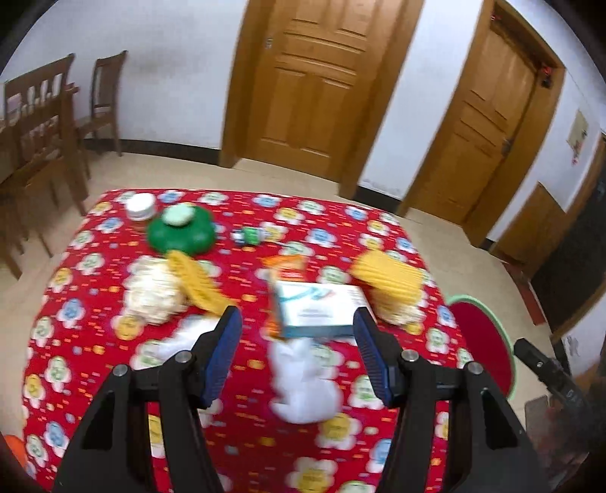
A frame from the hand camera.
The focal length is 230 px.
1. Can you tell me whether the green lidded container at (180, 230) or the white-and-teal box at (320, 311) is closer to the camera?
The white-and-teal box.
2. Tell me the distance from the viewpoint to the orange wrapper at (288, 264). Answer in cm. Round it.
26 centimetres.
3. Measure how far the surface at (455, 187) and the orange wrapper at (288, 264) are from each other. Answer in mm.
1974 millimetres.
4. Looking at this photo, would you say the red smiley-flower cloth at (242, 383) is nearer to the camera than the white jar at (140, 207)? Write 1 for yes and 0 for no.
1
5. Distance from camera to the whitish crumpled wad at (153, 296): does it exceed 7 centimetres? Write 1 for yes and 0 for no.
1
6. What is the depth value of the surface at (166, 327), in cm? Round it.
19 centimetres.
